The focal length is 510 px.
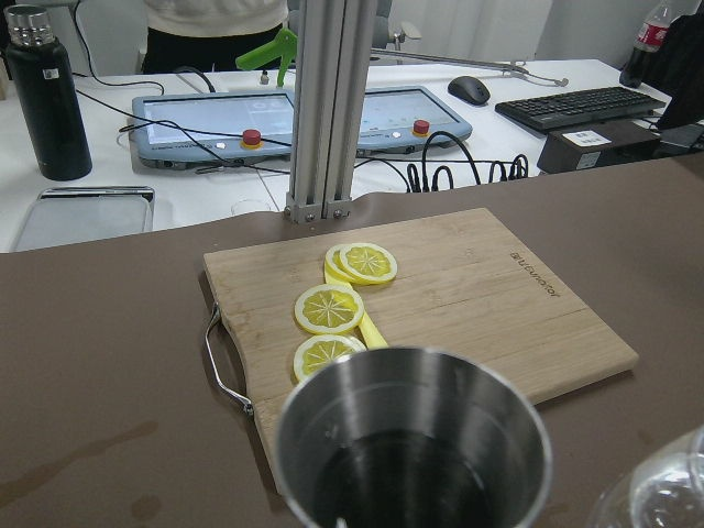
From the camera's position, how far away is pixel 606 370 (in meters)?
0.433

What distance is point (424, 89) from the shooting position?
1.104 m

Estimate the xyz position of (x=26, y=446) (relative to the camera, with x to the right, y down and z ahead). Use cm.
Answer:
(-21.6, 11.9, 33.8)

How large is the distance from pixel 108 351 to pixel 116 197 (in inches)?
13.50

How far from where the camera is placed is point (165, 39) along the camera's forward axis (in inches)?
49.49

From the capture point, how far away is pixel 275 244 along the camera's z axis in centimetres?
50.2

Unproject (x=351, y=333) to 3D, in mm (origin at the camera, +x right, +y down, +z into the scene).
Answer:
(-1, 55, 422)

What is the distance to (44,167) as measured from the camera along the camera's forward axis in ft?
2.429

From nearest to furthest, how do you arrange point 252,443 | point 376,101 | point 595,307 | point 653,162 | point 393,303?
point 252,443 < point 393,303 < point 595,307 < point 653,162 < point 376,101

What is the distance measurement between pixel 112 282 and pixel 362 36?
31.2 cm

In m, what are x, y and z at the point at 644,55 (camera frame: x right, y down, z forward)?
(0.773, -0.561, 1.351)

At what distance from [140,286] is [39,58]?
0.388 meters

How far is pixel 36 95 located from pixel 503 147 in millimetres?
784

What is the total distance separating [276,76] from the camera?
3.721 feet

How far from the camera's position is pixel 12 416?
352 mm

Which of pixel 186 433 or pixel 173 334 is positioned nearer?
pixel 186 433

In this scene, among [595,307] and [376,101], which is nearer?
[595,307]

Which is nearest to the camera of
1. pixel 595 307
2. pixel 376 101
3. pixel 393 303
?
pixel 393 303

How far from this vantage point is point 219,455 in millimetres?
350

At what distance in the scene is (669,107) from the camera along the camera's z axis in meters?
0.819

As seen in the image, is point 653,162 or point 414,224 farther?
point 653,162

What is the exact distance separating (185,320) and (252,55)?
0.769 metres

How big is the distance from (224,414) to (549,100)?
1.075 meters
